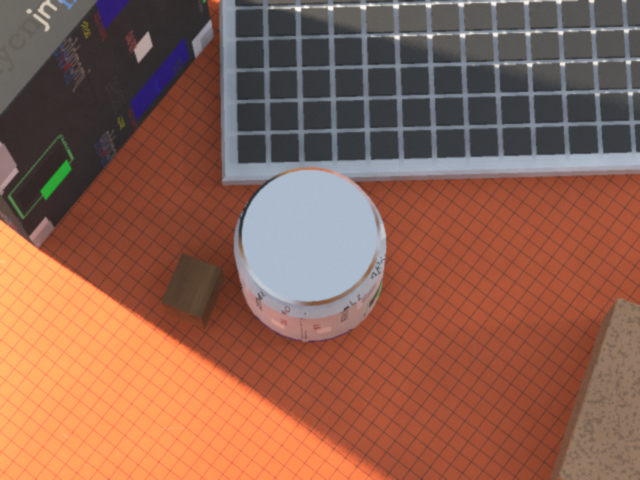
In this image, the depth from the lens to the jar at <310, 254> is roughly 1.01 metres.
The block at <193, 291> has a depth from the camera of 1.07 metres.
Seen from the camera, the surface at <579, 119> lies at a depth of 1.11 metres.
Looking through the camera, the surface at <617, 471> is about 1.02 metres away.
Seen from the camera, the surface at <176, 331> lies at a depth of 1.10 metres.
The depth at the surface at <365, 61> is 1.12 metres.
